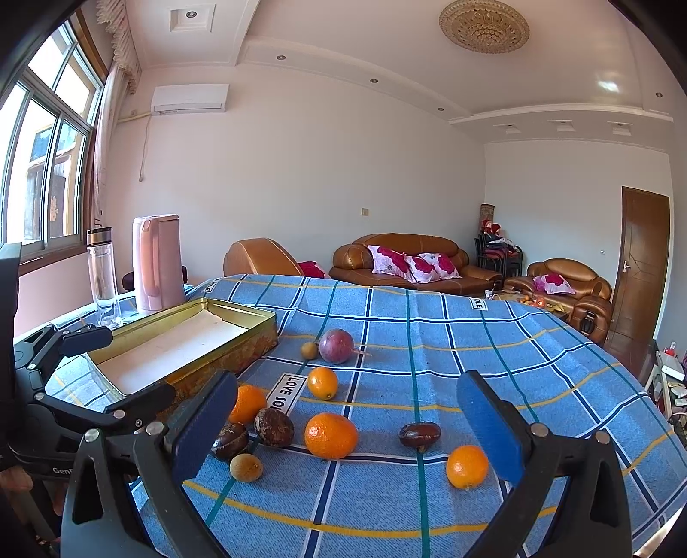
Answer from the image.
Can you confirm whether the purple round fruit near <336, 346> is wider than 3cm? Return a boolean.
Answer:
True
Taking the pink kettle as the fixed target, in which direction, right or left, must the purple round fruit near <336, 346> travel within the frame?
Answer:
Left
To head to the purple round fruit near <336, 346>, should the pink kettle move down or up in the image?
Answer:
Down
